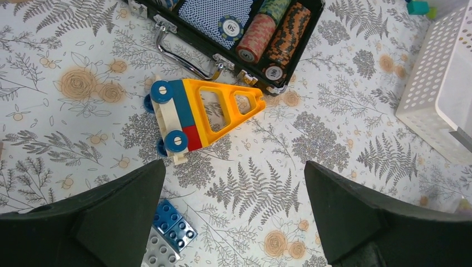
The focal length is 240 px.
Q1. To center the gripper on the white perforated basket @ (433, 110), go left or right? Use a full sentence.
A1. Relative to the gripper, the white perforated basket @ (433, 110) is on the right.

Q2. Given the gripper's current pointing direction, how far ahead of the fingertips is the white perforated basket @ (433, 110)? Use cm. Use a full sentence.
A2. The white perforated basket @ (433, 110) lies ahead of the gripper tips, along the gripper axis, by 21.8 cm.

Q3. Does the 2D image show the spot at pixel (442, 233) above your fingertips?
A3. No.

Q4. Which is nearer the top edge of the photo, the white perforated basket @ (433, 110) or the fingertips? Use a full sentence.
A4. The white perforated basket @ (433, 110) is closer to the top edge than the fingertips.

